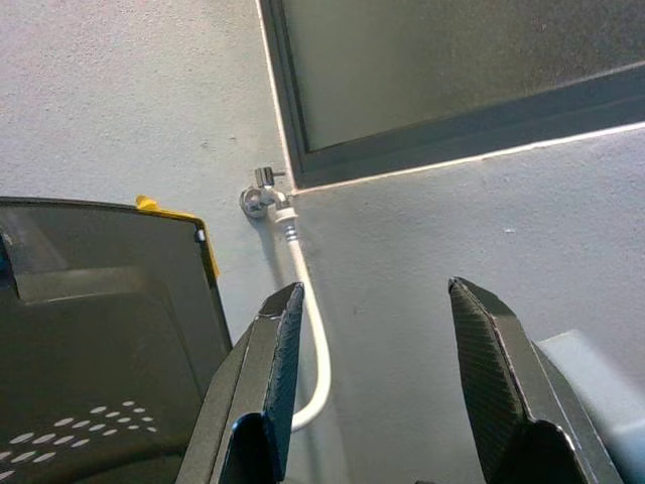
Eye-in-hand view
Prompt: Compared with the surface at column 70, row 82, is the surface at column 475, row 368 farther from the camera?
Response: Nope.

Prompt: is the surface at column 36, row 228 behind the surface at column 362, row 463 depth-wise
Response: Nope.

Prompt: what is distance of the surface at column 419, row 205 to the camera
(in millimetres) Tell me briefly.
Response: Approximately 599 mm.

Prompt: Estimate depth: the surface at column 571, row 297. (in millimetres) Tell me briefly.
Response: 493 mm, roughly.

